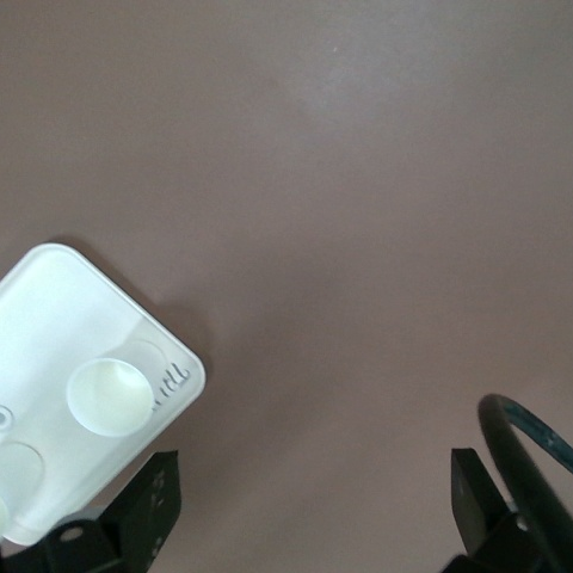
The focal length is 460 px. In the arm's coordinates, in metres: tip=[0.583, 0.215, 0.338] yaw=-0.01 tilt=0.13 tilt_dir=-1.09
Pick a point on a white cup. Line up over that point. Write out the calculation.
White cup: pixel (110, 394)
Going straight down, the gripper lands at: (312, 272)
Offset right in the image ~ -0.192 m
Offset up in the image ~ -0.098 m
Image right, in the arm's axes = (cos(yaw), sin(yaw)) = (cos(-0.01), sin(-0.01)) = (1.000, -0.010)
Image up, in the arm's axes = (-sin(yaw), cos(yaw)) = (0.010, 1.000)
Move = offset right * image right + offset up * image up = -0.192 * (1.000, -0.010) + (-0.098) * (0.010, 1.000) = (-0.193, -0.096) m
Target = tip + move = (0.583, 0.215) + (-0.193, -0.096) = (0.390, 0.119) m
Distance to move = sqrt((-0.193)**2 + (-0.096)**2) = 0.216 m
Lined up already (within 0.02 m)? 0.216 >= 0.02, so no
